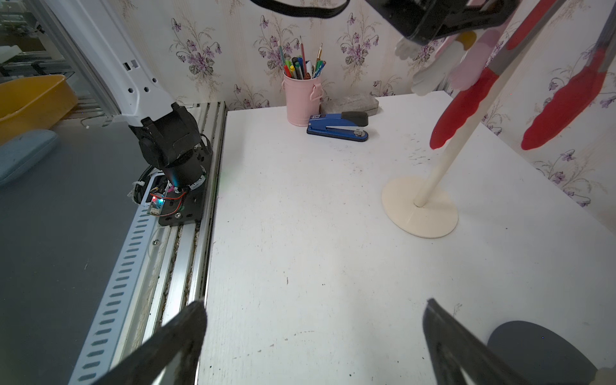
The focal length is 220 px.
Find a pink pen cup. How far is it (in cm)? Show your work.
Position in the image: (302, 91)
Endpoints: (286, 101), (319, 102)
Size in pixels = sqrt((319 - 286)^2 + (102 - 101)^2) = 33 px
Actual size ≈ 8.4 cm
Distance = focal length * actual size / size in pixels = 220 * 8.4 / 33 = 56.0 cm
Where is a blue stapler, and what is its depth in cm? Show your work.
Position in the image: (323, 123)
Endpoints: (307, 126), (364, 126)
Size in pixels = 364 - 307 = 57 px
Actual size ≈ 14.0 cm
Distance = focal length * actual size / size in pixels = 220 * 14.0 / 57 = 54.0 cm
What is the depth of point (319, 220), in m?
0.395
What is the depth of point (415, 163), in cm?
49.9
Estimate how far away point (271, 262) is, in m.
0.344
